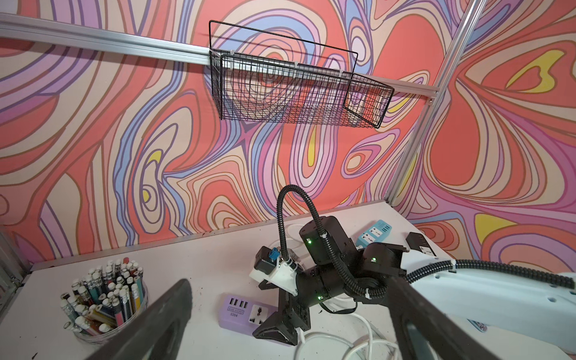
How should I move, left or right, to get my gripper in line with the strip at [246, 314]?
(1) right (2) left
2
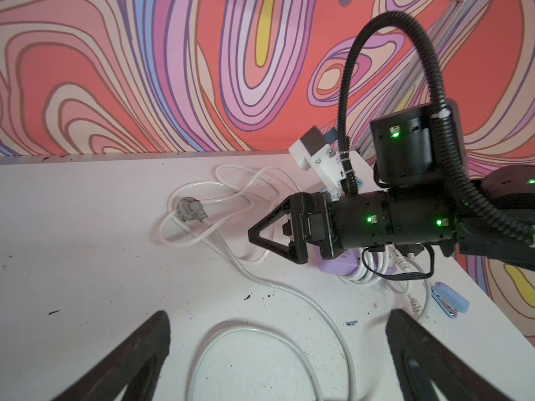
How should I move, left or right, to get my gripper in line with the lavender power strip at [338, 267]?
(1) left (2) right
2
